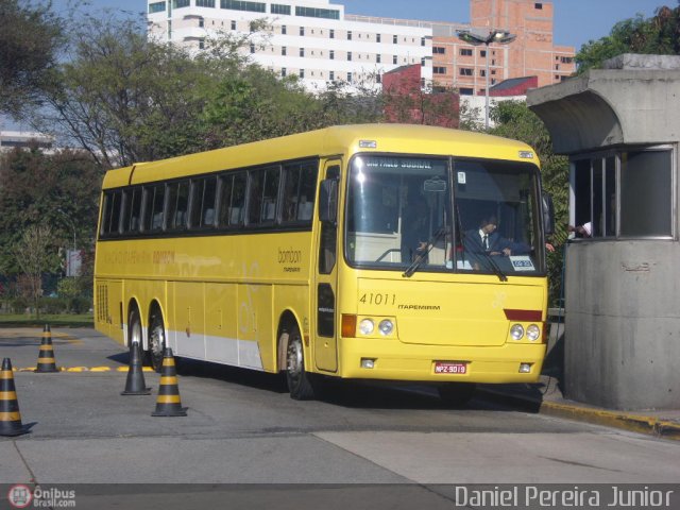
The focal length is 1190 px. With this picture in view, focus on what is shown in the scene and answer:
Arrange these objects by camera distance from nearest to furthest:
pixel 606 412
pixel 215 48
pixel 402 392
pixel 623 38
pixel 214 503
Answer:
pixel 214 503 < pixel 606 412 < pixel 402 392 < pixel 215 48 < pixel 623 38

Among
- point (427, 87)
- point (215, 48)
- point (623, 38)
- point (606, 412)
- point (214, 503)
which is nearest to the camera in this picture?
point (214, 503)

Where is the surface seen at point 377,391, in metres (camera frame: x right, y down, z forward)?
(0.57, 2.07, 18.03)

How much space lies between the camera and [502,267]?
1423cm

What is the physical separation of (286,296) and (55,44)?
20706 millimetres

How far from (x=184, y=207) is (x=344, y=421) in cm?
734

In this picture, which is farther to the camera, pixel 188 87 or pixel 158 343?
pixel 188 87

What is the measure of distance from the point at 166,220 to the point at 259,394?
199 inches

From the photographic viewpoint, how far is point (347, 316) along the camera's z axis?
13688 mm

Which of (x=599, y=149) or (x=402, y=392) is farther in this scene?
(x=402, y=392)

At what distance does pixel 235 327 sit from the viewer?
17.5m

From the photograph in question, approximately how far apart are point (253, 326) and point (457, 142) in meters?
4.23

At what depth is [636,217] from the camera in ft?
48.1

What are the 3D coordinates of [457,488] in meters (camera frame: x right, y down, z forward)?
(0.92, 1.84, 9.37)

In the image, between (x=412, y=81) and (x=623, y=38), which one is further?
(x=623, y=38)

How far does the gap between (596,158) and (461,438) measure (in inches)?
191

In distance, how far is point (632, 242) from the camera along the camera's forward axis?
14.5 meters

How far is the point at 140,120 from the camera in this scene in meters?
49.7

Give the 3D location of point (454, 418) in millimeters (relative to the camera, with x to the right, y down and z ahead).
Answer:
(1378, 1968, 14344)

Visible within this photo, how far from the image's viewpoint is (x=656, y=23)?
4912cm

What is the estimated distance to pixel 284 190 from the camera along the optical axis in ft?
52.7

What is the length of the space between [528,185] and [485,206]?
733 mm

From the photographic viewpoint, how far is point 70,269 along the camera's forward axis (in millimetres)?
65938
